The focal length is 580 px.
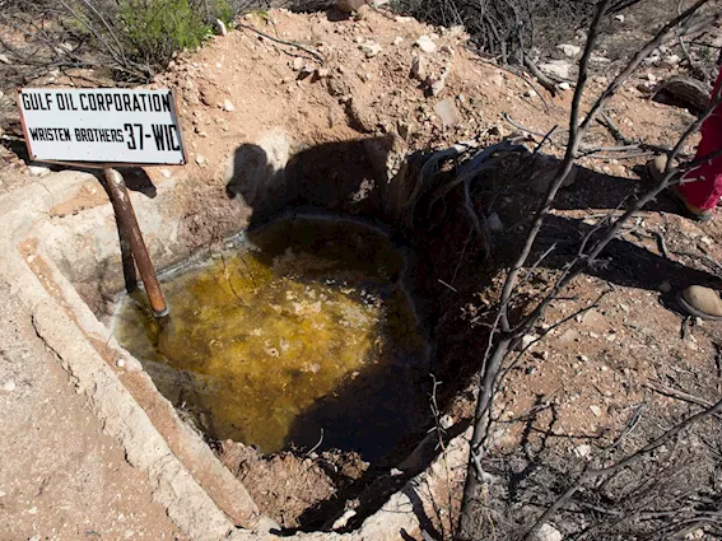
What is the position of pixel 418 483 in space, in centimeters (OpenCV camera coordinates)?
(25, 92, 253)

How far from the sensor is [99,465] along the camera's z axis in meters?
2.59

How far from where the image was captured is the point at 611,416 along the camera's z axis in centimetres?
277

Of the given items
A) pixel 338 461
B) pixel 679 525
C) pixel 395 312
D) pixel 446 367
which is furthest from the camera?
pixel 395 312

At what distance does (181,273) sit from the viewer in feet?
15.4

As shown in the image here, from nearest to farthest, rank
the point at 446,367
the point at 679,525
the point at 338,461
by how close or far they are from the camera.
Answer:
the point at 679,525 < the point at 338,461 < the point at 446,367

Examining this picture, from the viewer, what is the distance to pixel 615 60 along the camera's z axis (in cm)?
517

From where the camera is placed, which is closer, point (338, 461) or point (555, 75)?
point (338, 461)

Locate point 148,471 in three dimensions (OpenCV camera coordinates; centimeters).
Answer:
(-94, 89, 257)

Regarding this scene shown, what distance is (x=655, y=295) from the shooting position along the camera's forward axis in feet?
10.9

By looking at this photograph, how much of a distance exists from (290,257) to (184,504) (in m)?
2.71

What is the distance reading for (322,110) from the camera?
483 cm

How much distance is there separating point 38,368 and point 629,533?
2797mm

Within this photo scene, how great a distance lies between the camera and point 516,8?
5.04 m

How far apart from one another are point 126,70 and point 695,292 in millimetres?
4222

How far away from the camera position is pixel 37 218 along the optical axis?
12.2 ft

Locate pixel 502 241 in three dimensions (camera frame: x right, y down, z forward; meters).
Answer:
(0.93, -0.19, 3.84)

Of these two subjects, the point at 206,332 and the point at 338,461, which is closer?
the point at 338,461

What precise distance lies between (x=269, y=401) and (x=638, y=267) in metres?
2.46

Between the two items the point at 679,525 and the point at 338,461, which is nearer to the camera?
the point at 679,525

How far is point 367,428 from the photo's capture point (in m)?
3.76

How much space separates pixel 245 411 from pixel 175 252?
153 centimetres

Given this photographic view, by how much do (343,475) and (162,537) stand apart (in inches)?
39.0
